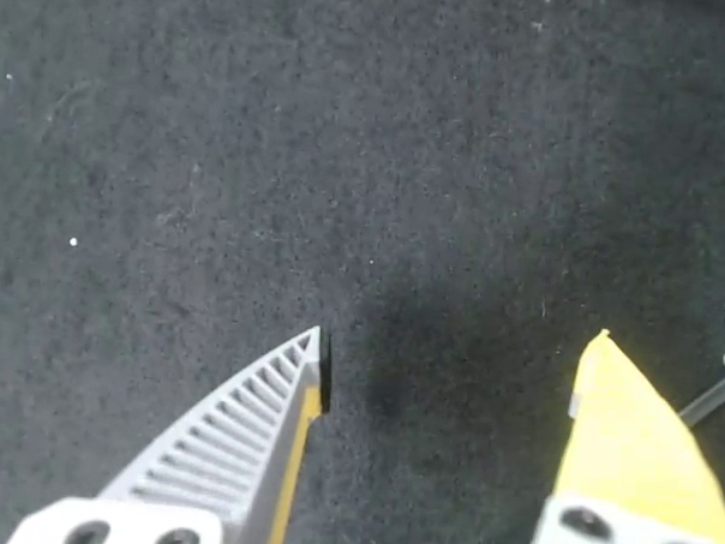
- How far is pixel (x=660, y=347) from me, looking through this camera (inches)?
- Its depth is about 5.5 inches.
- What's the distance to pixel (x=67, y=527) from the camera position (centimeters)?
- I'd say 7.1 centimeters.
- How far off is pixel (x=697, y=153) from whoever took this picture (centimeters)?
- It's roughly 14.0 centimeters from the lens.
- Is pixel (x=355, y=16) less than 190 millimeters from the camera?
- Yep.
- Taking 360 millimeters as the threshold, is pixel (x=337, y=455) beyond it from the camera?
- Nope.
